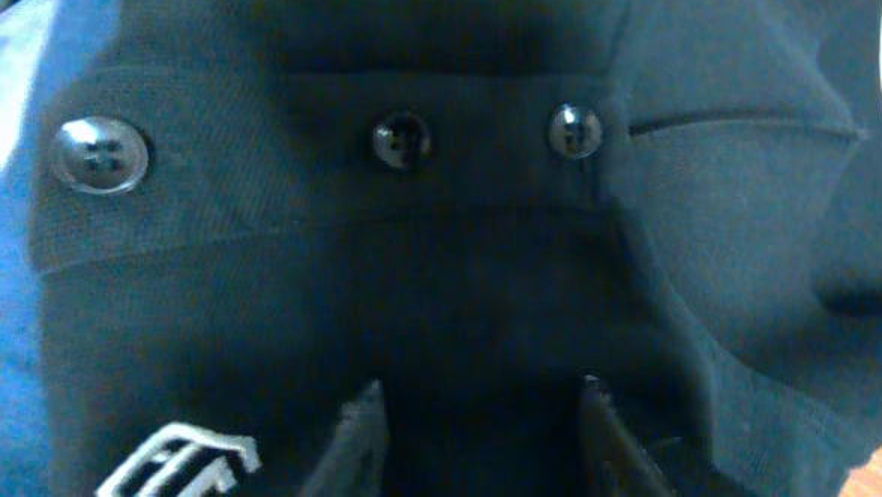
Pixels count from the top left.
<question>Does the garment located at [692, 266] lie left or right of the jaws? Tell me briefly.</question>
<answer>Right, as far as I can tell.</answer>
<question>In the approach direction, what's the distance between the fingertips and the garment located at [692, 266] (centimeters)? Tell me briefly.</question>
<answer>2.9 cm from the fingertips.</answer>
<question>Which direction, left or right, aligns the end effector with the white logo located at [182, 445]? Tell me briefly.</question>
<answer>Confirmed: left.</answer>
